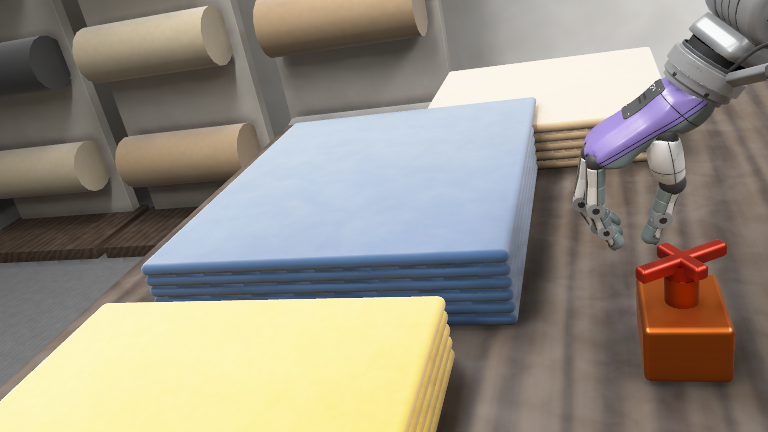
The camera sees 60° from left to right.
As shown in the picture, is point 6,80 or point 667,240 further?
point 6,80

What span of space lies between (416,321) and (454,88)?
805 millimetres

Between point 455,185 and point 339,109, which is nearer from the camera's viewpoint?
point 455,185

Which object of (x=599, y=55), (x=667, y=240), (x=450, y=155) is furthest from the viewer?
(x=599, y=55)

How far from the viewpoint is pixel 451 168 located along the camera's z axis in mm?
923

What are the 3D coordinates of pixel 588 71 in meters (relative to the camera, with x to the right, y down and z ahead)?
(0.392, -0.277, 1.274)

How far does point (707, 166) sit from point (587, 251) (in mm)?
296

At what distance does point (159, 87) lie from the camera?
9.795 ft

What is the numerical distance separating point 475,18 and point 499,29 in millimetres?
126

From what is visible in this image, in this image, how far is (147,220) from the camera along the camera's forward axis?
3198 millimetres

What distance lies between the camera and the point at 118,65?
9.025ft

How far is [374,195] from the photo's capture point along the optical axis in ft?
2.918

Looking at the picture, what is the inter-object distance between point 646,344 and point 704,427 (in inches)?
3.17

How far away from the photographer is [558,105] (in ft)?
3.698

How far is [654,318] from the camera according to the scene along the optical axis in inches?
23.73

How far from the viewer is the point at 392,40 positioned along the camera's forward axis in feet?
8.185

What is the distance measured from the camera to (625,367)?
640 millimetres

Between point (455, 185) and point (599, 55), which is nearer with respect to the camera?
point (455, 185)

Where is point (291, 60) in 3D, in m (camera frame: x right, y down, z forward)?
(-0.385, -0.647, 2.766)

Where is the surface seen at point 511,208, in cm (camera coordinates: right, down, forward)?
(14.9, -0.9, 77.8)

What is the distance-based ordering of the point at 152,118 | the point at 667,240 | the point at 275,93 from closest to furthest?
the point at 667,240
the point at 152,118
the point at 275,93

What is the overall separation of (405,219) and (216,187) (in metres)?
2.498

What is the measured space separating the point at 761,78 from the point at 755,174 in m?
0.522
